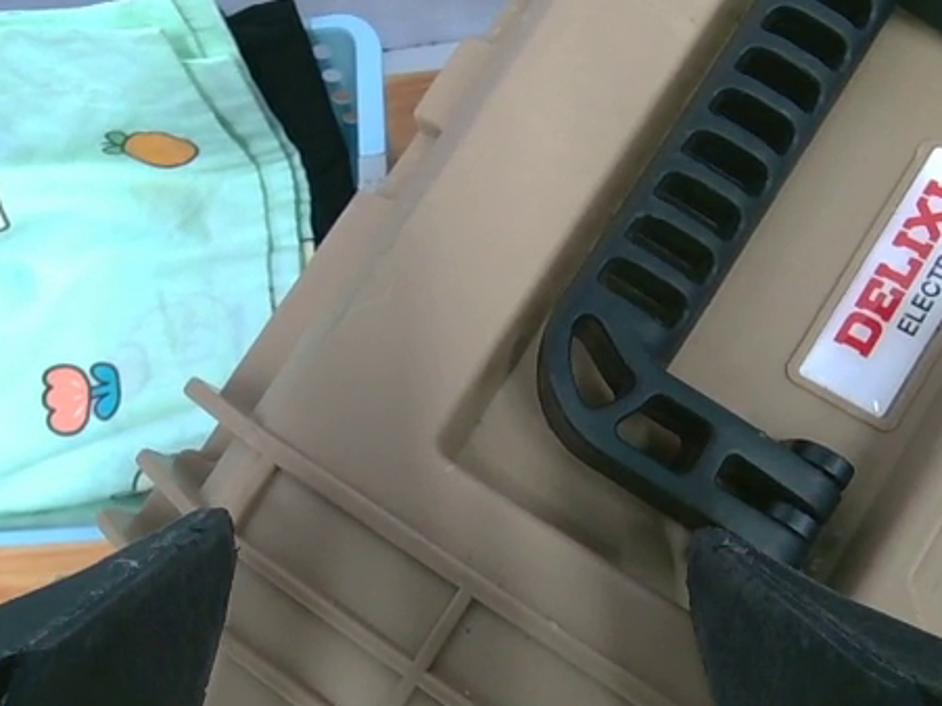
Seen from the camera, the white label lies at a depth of 17.3 centimeters.
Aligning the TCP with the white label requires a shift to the right.
